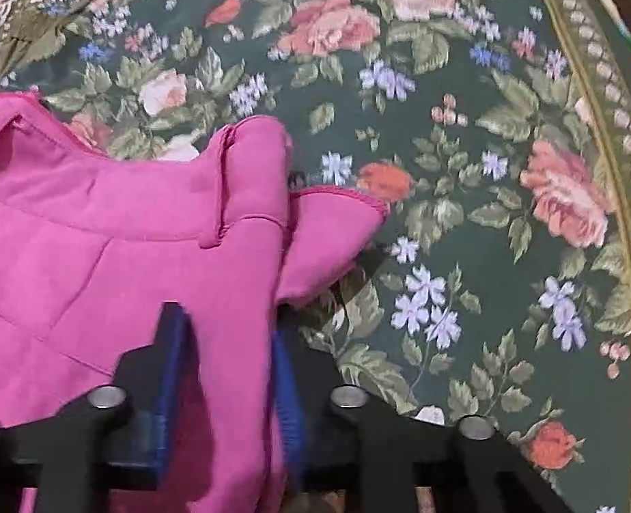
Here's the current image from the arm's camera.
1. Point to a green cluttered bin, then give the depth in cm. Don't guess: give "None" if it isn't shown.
None
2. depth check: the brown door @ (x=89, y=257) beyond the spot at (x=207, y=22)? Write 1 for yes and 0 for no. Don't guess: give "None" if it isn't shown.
None
3. Give a pixel on the bedspread, and its distance along the optical axis in cm. Don't guess: give "None" if it isn't shown.
(x=473, y=103), 19.7 centimetres
